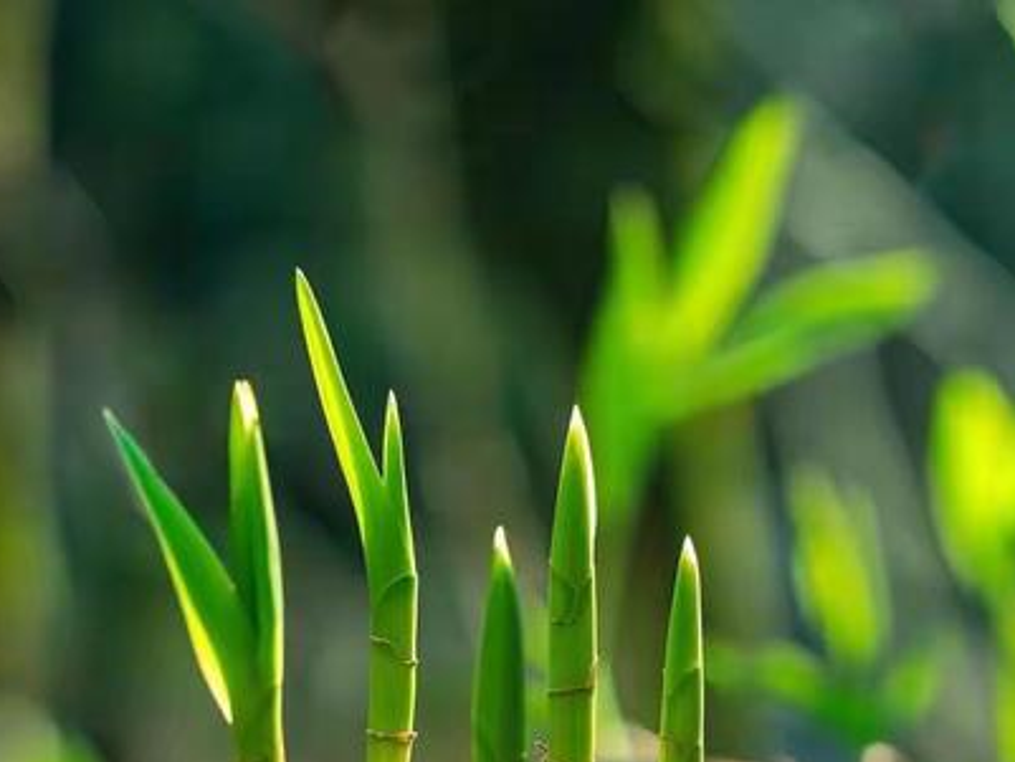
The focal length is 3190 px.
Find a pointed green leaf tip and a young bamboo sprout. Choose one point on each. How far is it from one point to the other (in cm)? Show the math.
Pointed green leaf tip: at (193, 580), depth ≈ 48.0 cm
Young bamboo sprout: at (259, 732), depth ≈ 48.9 cm
Offset in the image plane ≈ 2.5 cm
Depth offset = 48.9 − 48.0 = 0.9 cm
Distance = √(offset in the image plane² + depth offset²) = √(2.5² + 0.9²) = 2.7 cm
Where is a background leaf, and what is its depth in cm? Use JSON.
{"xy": [732, 226], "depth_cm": 82.6}
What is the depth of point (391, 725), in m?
0.512
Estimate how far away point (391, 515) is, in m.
0.499
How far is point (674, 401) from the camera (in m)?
0.799
